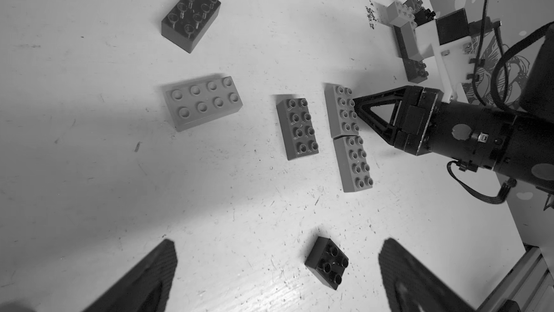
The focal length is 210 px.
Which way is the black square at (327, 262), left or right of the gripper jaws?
Right
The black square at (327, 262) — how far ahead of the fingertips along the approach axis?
2.6 in
